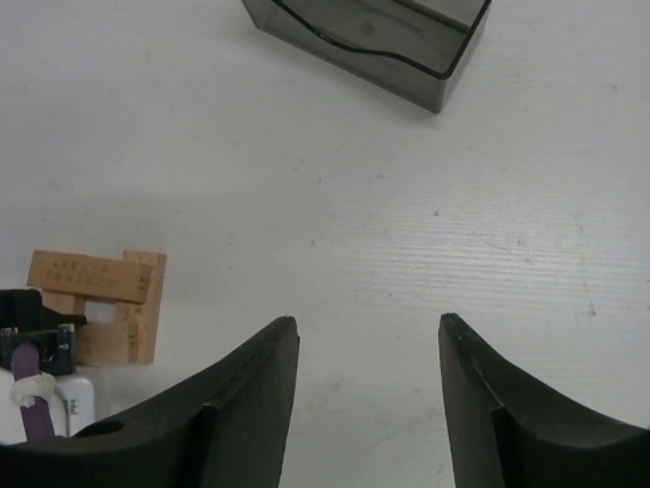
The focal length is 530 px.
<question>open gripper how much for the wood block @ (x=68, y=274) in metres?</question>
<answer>0.025 metres</answer>
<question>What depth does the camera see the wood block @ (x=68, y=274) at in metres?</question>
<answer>0.337 metres</answer>
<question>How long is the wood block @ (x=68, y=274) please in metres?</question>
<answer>0.077 metres</answer>
